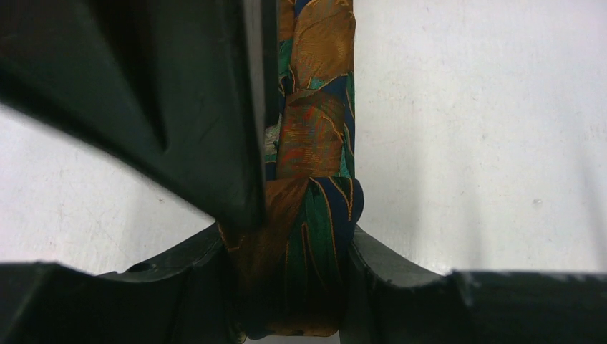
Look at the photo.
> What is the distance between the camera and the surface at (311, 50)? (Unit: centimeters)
roughly 17.0cm
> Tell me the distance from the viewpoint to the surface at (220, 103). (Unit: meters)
roughly 0.062m
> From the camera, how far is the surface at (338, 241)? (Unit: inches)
roughly 3.9in
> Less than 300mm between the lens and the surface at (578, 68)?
yes
